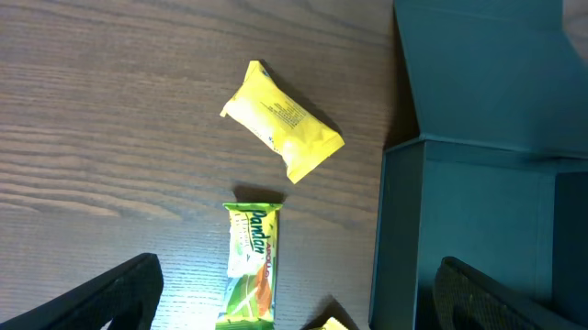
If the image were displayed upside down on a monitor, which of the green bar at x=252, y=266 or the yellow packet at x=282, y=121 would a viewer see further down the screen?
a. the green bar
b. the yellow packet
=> b.
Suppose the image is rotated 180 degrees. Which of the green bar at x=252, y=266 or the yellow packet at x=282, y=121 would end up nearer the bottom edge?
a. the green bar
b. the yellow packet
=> b.
